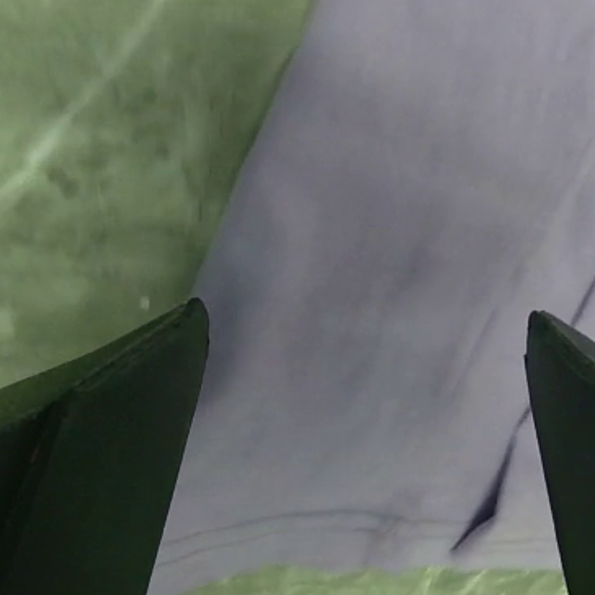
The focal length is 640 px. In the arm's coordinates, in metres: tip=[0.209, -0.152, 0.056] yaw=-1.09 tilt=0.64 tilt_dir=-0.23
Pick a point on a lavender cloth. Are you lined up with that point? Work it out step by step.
Lavender cloth: pixel (550, 103)
Going straight down, the gripper lands at: (301, 249)
Offset right in the image ≈ 0.082 m
Offset up in the image ≈ 0.037 m
Image right, in the arm's axes = (cos(yaw), sin(yaw)) = (cos(-1.09), sin(-1.09)) = (0.462, -0.887)
Image up, in the arm's axes = (-sin(yaw), cos(yaw)) = (0.887, 0.462)
Move = offset right × image right + offset up × image up = 0.082 × (0.462, -0.887) + 0.037 × (0.887, 0.462) = (0.071, -0.056) m
Target = tip + move = (0.209, -0.152) + (0.071, -0.056) = (0.280, -0.208) m
Distance to move = √(0.071² + (-0.056)²) = 0.090 m
Lined up (within 0.02 m)? 0.090 ≥ 0.02, so no
